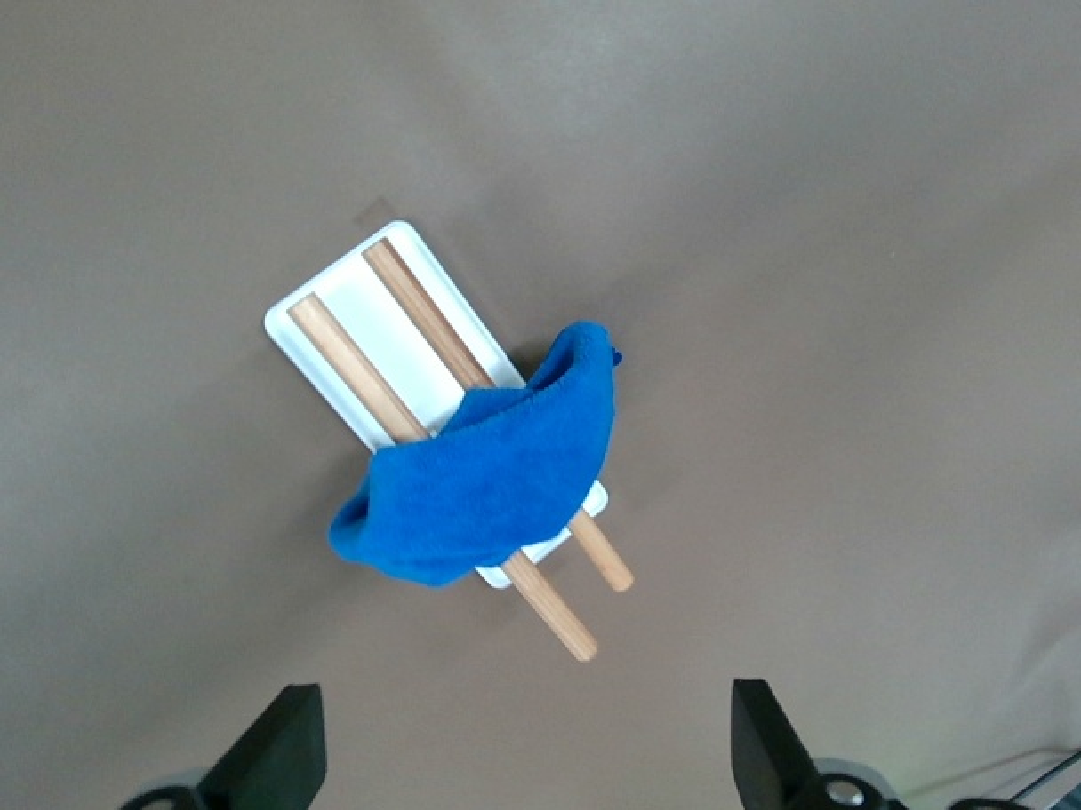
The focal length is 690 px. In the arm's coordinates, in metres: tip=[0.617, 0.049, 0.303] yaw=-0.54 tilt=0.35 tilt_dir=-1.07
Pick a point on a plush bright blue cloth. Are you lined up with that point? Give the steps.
Plush bright blue cloth: at (448, 505)
Where the gripper would land: (447, 493)
Offset right in the image ≈ 0.000 m
Offset up in the image ≈ -0.006 m
Image right, in the arm's axes = (cos(yaw), sin(yaw)) = (cos(-0.54), sin(-0.54)) = (0.858, -0.514)
Image up, in the arm's axes = (-sin(yaw), cos(yaw)) = (0.514, 0.858)
Move = offset right · image right + offset up · image up = 0.000 · (0.858, -0.514) + (-0.006) · (0.514, 0.858) = (-0.003, -0.005) m
Goal = tip + move = (0.617, 0.049) + (-0.003, -0.005) = (0.614, 0.044) m
Distance to move = √((-0.003)² + (-0.005)²) = 0.006 m
Lined up (within 0.02 m)? 0.006 < 0.02, so yes
